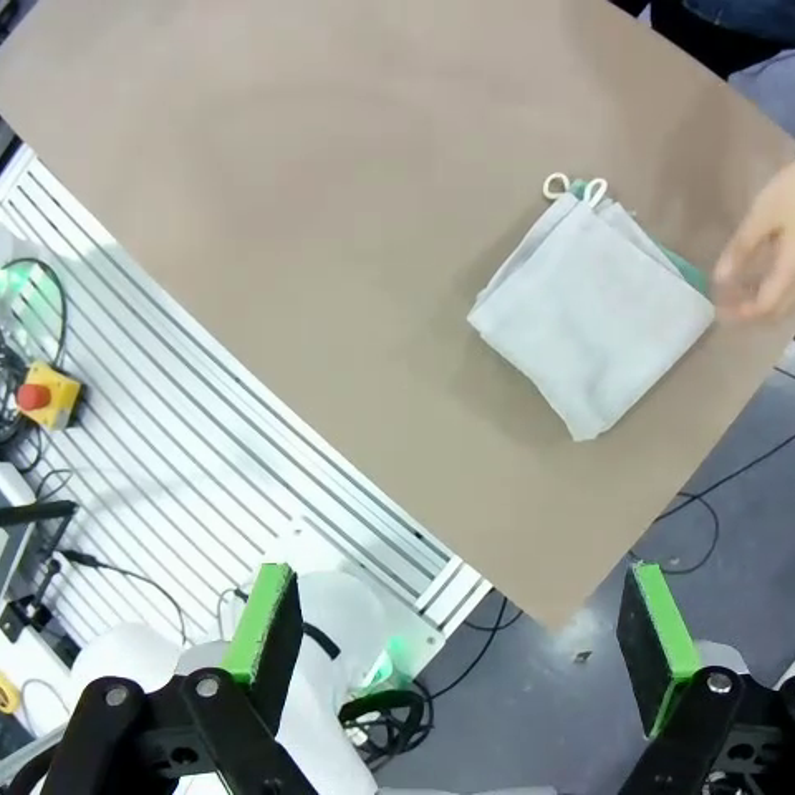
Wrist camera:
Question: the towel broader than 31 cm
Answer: no

